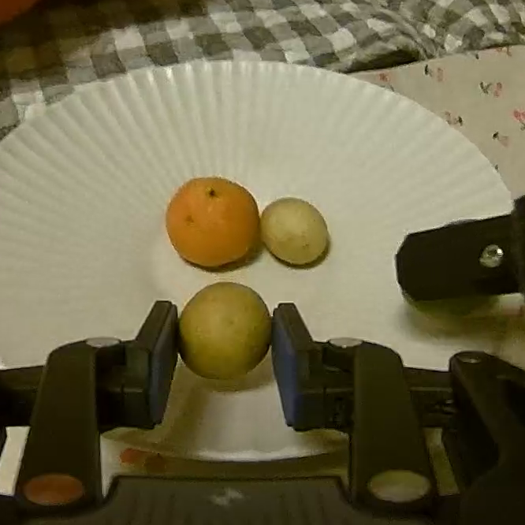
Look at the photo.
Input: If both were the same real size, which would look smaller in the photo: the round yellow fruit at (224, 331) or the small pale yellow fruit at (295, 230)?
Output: the small pale yellow fruit
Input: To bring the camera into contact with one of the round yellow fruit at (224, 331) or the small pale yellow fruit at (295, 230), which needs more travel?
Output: the small pale yellow fruit
